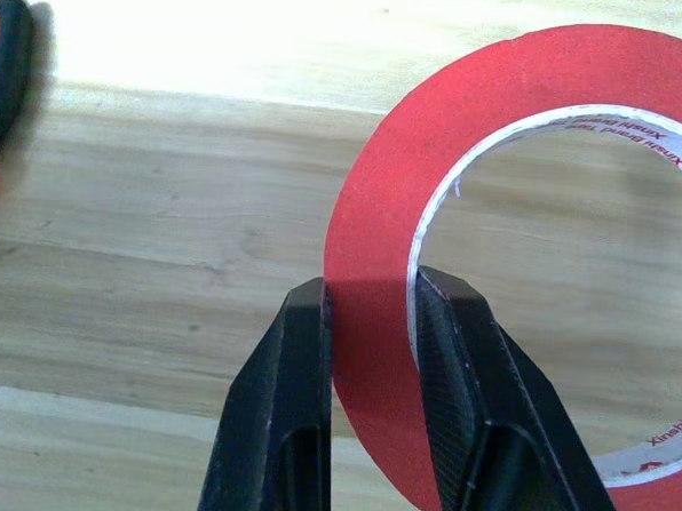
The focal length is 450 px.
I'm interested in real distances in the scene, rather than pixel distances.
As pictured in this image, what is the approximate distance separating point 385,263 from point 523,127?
4.1 centimetres

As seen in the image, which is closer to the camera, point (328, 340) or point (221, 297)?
point (328, 340)

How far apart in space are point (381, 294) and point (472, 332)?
2.5 cm

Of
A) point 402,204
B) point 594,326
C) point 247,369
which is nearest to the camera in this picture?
point 247,369

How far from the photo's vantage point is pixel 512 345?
0.235 feet

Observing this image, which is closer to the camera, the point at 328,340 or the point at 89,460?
the point at 328,340

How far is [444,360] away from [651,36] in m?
0.083

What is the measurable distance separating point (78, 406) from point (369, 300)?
13.3cm

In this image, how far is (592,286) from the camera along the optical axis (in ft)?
0.495

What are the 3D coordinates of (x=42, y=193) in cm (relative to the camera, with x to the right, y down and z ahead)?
(-11.5, -2.4, 17.0)

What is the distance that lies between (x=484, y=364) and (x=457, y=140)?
0.050 m

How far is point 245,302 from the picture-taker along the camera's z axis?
6.49 inches

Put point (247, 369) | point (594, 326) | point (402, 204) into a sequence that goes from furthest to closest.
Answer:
point (594, 326) → point (402, 204) → point (247, 369)

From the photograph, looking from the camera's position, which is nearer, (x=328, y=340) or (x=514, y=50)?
(x=328, y=340)

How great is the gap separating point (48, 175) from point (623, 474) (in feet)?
0.669

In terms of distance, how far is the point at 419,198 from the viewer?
94 millimetres

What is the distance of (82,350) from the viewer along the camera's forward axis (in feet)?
0.541

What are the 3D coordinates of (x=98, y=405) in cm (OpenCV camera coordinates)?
(-8.9, 5.5, 16.3)

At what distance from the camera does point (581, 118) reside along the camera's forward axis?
9.8 centimetres

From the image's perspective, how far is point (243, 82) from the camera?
168 mm

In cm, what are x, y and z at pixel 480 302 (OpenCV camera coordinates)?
(2.4, 0.8, 7.9)

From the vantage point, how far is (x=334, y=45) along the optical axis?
0.170 m

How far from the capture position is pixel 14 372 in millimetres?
164
